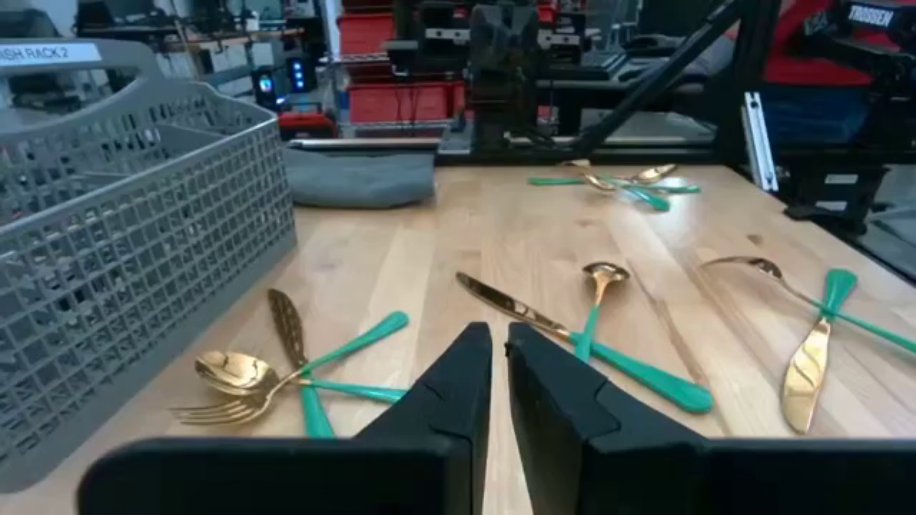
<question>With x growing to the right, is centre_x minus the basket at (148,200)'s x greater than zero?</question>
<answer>yes</answer>
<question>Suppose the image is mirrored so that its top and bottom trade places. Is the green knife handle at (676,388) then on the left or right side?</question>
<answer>right</answer>
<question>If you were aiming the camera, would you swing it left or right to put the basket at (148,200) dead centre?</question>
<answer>left</answer>
